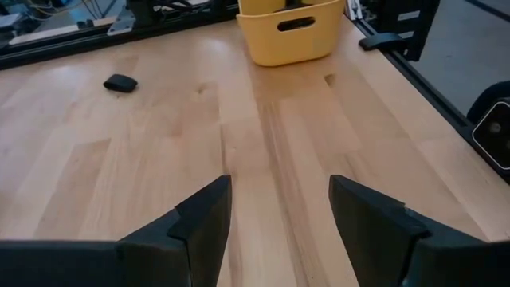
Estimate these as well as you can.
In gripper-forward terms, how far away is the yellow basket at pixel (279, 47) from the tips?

roughly 0.268 m

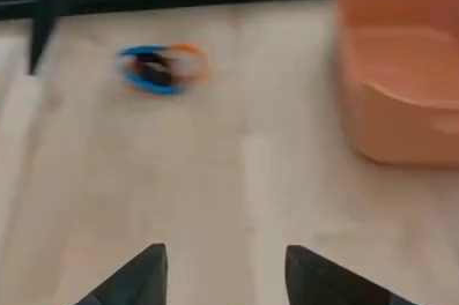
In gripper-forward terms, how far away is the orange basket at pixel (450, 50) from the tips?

roughly 0.304 m

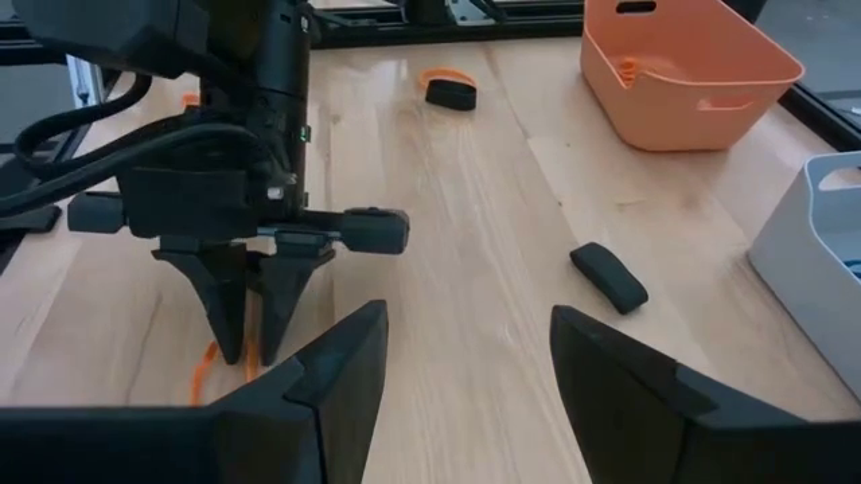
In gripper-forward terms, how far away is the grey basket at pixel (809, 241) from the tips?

roughly 0.162 m

